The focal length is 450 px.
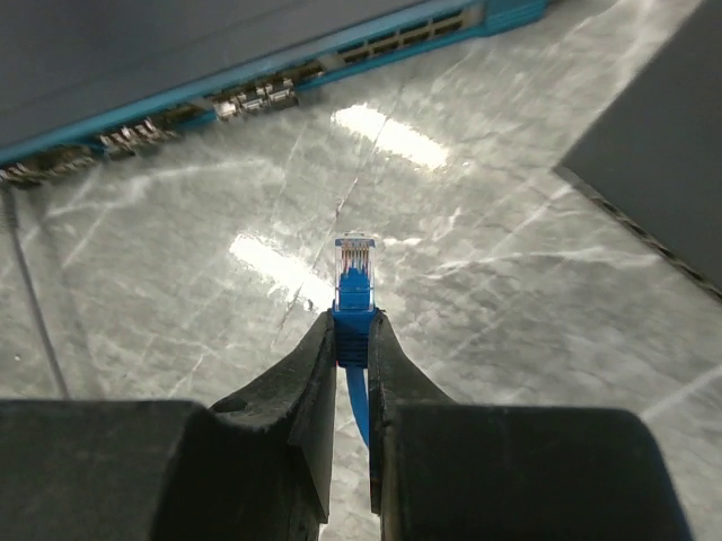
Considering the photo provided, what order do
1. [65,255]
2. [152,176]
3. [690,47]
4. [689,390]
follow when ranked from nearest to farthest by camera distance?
[690,47] → [689,390] → [152,176] → [65,255]

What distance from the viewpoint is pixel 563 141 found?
7.89 inches

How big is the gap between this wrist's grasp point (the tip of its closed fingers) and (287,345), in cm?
10.5

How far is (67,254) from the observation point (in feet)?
0.885

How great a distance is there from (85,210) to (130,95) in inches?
3.93

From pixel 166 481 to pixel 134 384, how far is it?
0.278 meters

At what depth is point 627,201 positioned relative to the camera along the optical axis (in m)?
0.175

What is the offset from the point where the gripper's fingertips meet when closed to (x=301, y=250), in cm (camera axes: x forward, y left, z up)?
(8.6, 3.1, 2.8)

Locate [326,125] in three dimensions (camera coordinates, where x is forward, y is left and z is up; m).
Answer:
(0.224, 0.022, 0.072)

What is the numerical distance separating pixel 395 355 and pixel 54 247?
265 mm

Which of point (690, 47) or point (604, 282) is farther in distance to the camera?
point (604, 282)

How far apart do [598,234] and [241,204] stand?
0.179m

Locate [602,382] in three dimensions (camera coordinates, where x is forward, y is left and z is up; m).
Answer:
(0.208, -0.110, -0.054)

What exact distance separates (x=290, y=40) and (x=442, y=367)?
166mm

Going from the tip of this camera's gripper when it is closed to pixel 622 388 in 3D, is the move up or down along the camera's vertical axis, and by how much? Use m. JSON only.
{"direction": "down", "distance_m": 0.038}

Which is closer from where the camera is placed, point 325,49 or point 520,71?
point 325,49

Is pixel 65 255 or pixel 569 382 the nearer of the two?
pixel 569 382

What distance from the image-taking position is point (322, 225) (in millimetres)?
231

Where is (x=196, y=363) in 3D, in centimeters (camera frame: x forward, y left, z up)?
(25.7, 10.1, -5.6)

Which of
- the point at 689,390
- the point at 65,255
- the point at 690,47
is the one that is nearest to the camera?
the point at 690,47

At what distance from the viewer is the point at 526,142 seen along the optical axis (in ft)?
0.669

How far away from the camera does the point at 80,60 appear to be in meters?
0.202

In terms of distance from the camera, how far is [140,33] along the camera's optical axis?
0.635 ft

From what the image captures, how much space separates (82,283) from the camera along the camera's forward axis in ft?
0.885

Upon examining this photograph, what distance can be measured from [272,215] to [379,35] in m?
0.105

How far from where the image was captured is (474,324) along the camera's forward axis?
219 millimetres

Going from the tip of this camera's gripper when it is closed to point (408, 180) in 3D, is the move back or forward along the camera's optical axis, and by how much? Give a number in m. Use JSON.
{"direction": "forward", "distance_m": 0.069}
